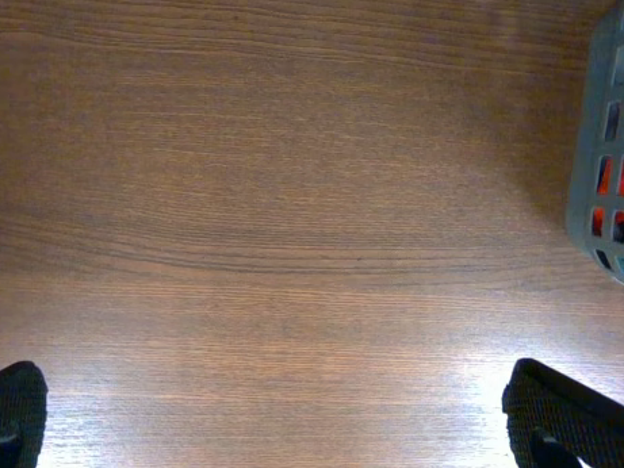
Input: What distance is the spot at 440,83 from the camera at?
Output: Roughly 13.3 inches from the viewpoint.
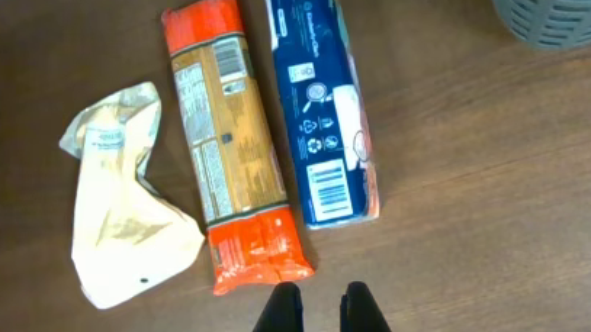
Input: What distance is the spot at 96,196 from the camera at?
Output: Roughly 19.8 inches from the viewpoint.
